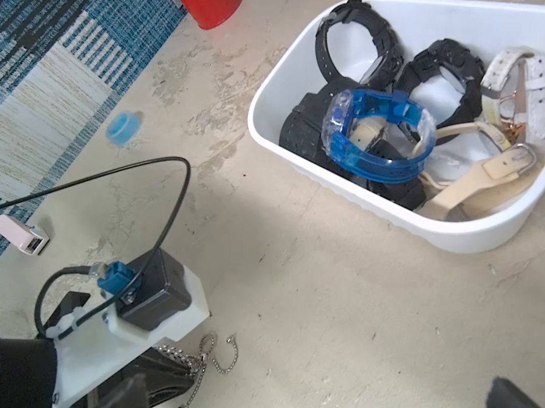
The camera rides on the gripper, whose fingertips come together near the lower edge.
Query: How far must the end effector move forward until its tips are level with the blue watch at pixel (380, 134)? A rough figure will do.
Result: About 20 cm.
Query: By how much, and which way, is the blue watch at pixel (380, 134) off to the side of the gripper? A rough figure will do.
Result: 5 cm to the right, more or less.
